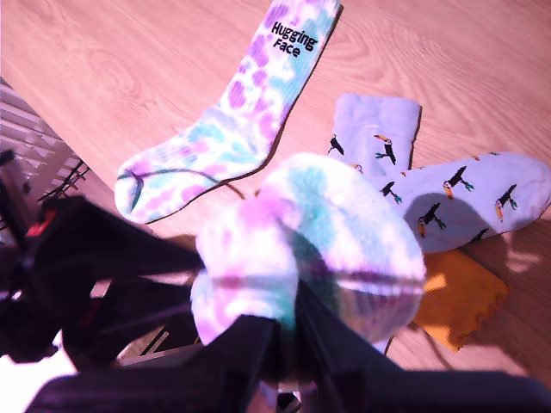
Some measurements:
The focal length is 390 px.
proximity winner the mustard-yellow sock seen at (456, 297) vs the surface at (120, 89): the mustard-yellow sock seen at (456, 297)
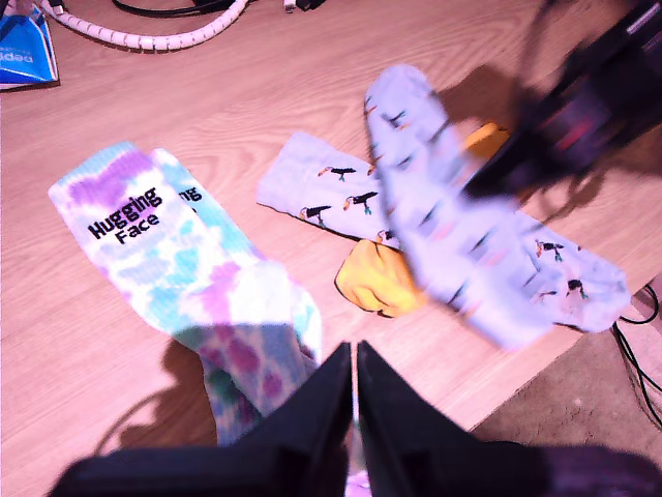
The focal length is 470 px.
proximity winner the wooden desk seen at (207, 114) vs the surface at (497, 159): the surface at (497, 159)
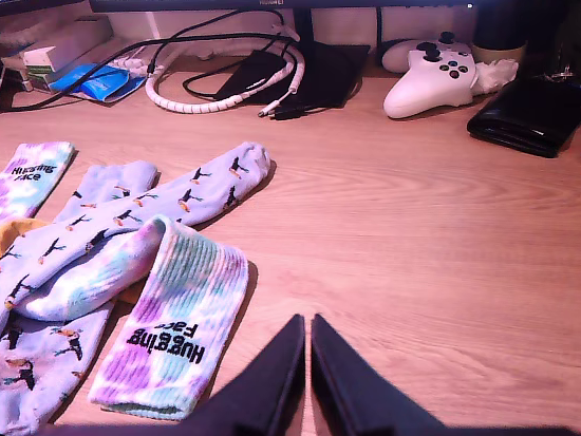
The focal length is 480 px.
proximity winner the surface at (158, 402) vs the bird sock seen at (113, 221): the surface at (158, 402)
